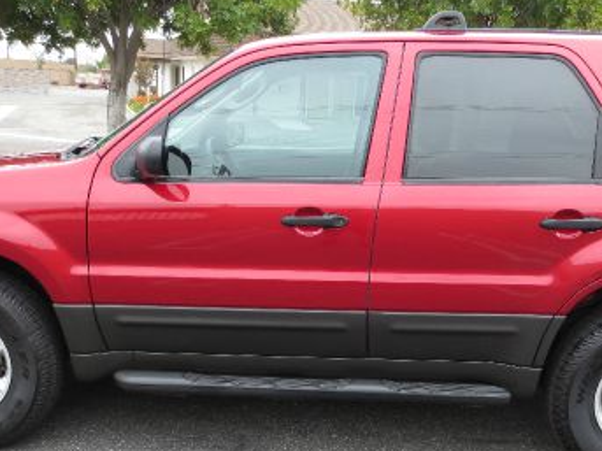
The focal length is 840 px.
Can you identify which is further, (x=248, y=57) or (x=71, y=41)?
(x=71, y=41)

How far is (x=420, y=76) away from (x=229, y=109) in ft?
2.67

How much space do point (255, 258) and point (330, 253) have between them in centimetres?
31

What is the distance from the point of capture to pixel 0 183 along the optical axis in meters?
3.59

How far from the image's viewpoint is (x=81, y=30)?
1526 centimetres

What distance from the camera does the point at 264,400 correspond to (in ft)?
14.3

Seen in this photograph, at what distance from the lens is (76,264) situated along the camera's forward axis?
356cm

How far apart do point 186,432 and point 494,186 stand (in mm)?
1831

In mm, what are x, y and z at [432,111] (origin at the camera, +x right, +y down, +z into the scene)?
(543, -467, 3485)

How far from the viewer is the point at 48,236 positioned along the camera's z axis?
11.6 ft

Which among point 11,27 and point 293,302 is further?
point 11,27

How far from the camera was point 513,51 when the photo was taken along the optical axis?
11.5ft

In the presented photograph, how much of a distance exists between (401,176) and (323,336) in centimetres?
74

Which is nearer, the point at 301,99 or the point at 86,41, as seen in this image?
the point at 301,99

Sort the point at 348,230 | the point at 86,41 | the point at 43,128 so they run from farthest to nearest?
the point at 43,128
the point at 86,41
the point at 348,230

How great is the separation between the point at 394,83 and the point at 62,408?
7.57ft

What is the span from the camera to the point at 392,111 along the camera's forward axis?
3484 mm

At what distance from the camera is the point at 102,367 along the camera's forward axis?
3.68 meters

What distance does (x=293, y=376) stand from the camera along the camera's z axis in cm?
360

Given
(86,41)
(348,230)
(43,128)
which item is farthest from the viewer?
(43,128)

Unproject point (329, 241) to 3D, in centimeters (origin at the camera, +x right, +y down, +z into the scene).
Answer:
(11, 7, 341)

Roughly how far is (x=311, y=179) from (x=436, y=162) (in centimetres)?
51

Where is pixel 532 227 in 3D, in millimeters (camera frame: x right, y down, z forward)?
(925, 8, 3331)
